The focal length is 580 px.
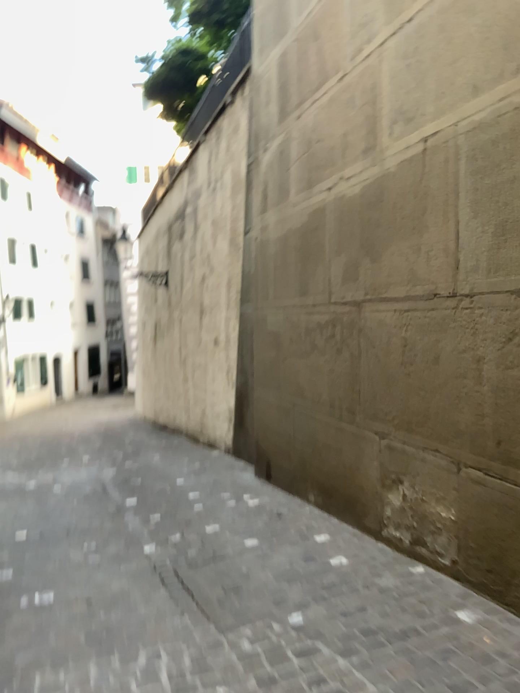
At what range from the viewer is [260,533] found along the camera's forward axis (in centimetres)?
416

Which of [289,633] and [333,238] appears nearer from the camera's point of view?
[289,633]

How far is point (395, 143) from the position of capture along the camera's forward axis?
11.1ft

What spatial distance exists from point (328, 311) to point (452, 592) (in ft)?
7.02

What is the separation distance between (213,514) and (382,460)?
169 cm

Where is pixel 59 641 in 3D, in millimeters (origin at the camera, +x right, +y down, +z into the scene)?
(-943, 1433, 2744)

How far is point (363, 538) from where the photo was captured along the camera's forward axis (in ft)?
12.7

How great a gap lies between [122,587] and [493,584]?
2.04 metres

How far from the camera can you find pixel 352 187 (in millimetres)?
3906

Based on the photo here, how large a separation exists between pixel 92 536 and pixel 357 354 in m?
2.47

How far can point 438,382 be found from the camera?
313cm

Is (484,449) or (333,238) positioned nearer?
(484,449)

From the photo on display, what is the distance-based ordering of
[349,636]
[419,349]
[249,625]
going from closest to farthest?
[349,636] < [249,625] < [419,349]

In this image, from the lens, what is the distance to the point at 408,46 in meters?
3.25

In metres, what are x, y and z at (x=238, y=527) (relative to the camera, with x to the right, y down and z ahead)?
(-0.15, 1.42, 4.34)

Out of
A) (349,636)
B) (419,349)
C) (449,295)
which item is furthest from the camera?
(419,349)

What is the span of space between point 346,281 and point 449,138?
132 cm

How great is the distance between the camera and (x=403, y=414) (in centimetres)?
347

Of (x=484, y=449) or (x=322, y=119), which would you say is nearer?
(x=484, y=449)

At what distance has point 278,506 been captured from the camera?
4.84 metres

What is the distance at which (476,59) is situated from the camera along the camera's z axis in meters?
2.73

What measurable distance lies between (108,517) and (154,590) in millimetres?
1796

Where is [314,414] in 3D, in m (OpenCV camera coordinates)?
(0.45, 0.62, 4.77)
